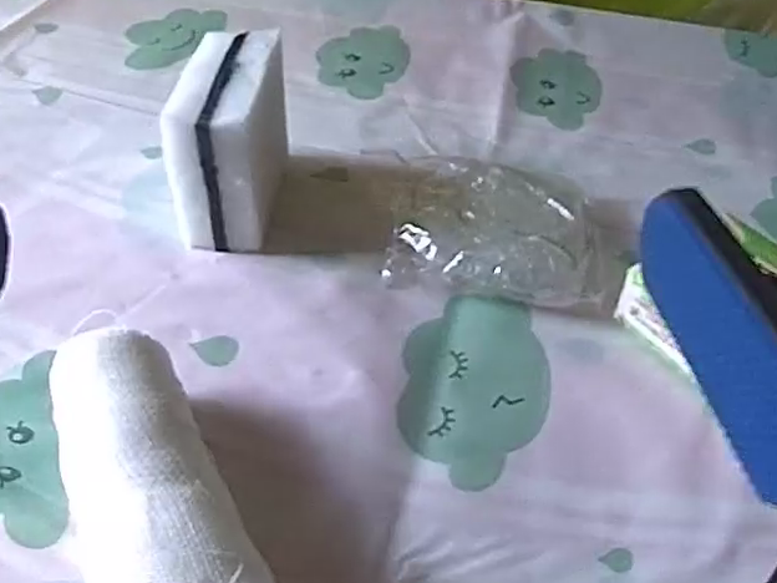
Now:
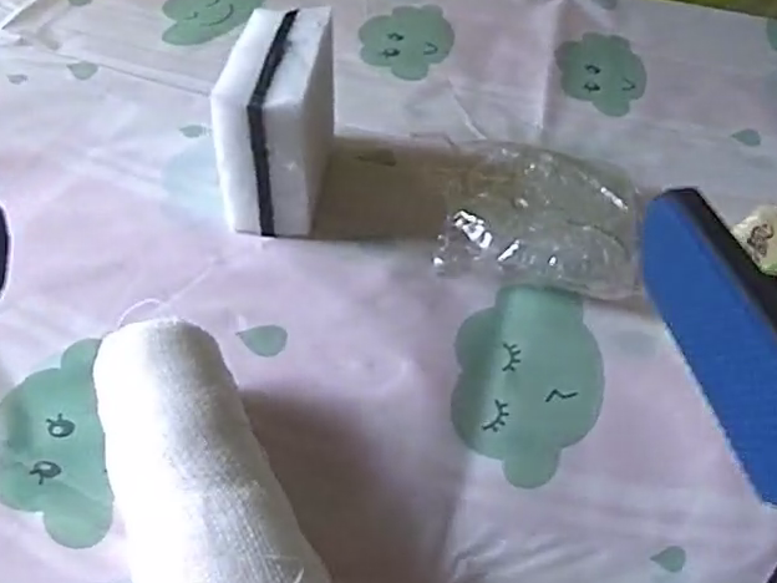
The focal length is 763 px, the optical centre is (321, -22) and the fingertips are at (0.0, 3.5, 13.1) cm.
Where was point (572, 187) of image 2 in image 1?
[518, 199]
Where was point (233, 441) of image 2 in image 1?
[178, 442]
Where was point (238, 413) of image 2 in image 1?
[185, 417]
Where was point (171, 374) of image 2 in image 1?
[119, 379]
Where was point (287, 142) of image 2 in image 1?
[234, 159]
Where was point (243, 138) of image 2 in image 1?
[192, 156]
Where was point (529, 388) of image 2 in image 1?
[476, 394]
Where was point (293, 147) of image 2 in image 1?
[240, 164]
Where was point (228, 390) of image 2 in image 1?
[176, 396]
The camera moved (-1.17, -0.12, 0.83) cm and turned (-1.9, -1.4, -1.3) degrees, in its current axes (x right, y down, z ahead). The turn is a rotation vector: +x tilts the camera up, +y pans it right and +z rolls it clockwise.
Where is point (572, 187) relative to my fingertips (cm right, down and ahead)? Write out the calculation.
In image 1: (518, 199)
Lens distortion: too large to triangulate
Depth ≈ 23.2 cm
Right of the camera ≈ 8.2 cm
Down from the camera ≈ 6.8 cm
From the fingertips = (right, down, depth) - fingertips = (8.2, 6.8, 23.2) - (0.0, 3.5, 13.1) = (8.2, 3.3, 10.1) cm
If I closed now, would that point be between the fingertips? no
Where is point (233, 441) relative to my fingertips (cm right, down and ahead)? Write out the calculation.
In image 1: (178, 442)
Lens distortion: too large to triangulate
Depth ≈ 14.0 cm
Right of the camera ≈ -1.9 cm
Down from the camera ≈ 9.8 cm
From the fingertips = (right, down, depth) - fingertips = (-1.9, 9.8, 14.0) - (0.0, 3.5, 13.1) = (-1.9, 6.3, 0.9) cm
If I closed now, would that point be between the fingertips? no
